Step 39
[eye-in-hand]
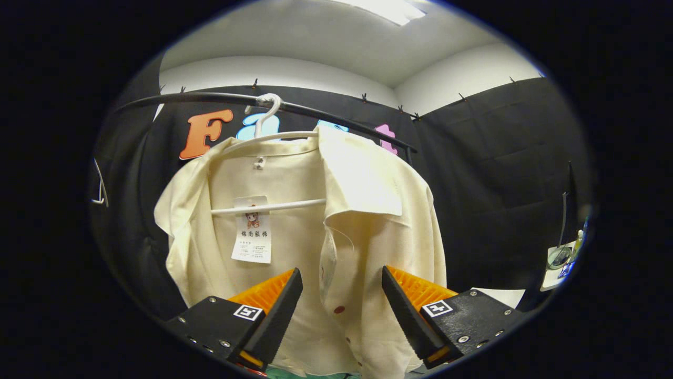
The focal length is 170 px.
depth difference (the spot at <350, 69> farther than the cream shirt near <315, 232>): 1.557 m
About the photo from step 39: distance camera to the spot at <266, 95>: 0.215 m
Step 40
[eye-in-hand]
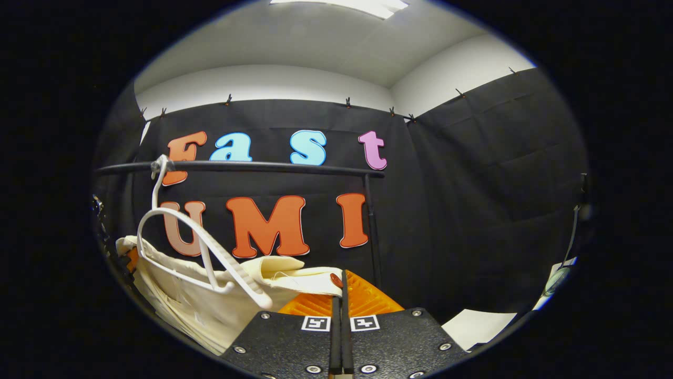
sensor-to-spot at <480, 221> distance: 0.765 m
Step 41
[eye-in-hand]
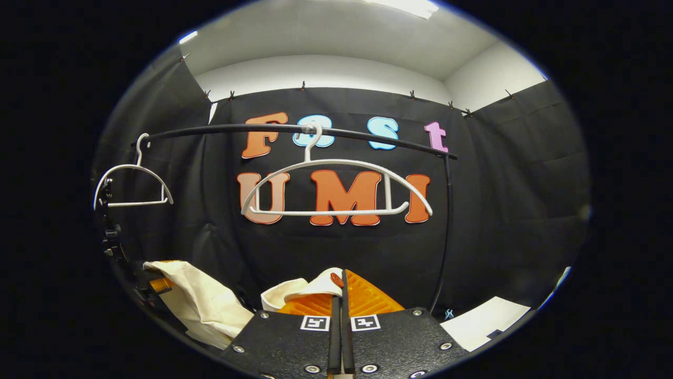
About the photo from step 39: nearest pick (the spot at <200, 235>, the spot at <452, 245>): The spot at <200, 235>
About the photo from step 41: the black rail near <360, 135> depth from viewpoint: 0.359 m
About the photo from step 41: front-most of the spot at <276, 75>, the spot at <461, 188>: The spot at <461, 188>
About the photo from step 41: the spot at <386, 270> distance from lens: 0.883 m
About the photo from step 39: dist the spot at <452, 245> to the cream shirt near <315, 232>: 1.302 m
